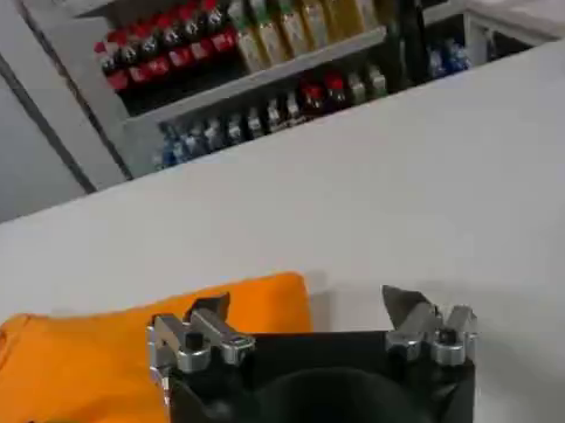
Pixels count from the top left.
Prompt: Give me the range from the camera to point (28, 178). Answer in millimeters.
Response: Around 2117 millimeters.

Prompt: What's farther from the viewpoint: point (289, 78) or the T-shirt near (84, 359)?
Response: I think point (289, 78).

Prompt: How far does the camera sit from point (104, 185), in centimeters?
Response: Around 214.0 centimeters.

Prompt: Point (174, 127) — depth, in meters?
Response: Point (174, 127) sits about 1.557 meters away.

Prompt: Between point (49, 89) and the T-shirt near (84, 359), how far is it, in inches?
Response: Best guess: 76.8 inches.

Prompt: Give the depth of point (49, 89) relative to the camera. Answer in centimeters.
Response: The depth is 187.2 centimeters.

